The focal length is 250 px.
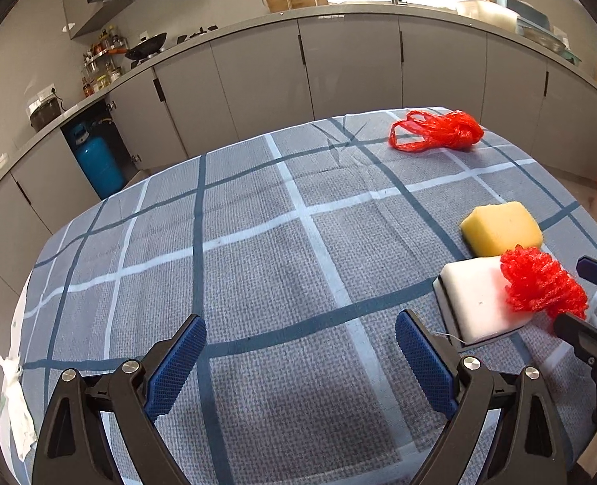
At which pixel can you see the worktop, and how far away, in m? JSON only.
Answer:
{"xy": [261, 263], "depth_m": 0.199}

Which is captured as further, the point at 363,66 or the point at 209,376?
the point at 363,66

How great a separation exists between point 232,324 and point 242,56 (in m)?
1.196

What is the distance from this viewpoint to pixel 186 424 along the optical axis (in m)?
0.116

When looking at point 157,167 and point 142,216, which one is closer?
point 142,216

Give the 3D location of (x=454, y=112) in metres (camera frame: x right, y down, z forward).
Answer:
(0.212, -0.178, 0.256)

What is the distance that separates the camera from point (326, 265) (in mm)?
183

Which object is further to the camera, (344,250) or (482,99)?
(482,99)

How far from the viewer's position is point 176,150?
135.9 centimetres

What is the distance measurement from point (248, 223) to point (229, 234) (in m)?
0.021

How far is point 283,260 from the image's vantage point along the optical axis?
19.4cm

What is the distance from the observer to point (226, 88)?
3.390ft

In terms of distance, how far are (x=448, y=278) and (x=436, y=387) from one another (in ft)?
0.277

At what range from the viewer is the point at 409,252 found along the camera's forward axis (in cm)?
18.0

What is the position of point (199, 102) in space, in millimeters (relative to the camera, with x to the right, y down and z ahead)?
(-530, -748, 1105)

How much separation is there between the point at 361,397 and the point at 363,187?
187mm

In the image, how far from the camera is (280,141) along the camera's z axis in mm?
334

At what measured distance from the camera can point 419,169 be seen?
0.817ft
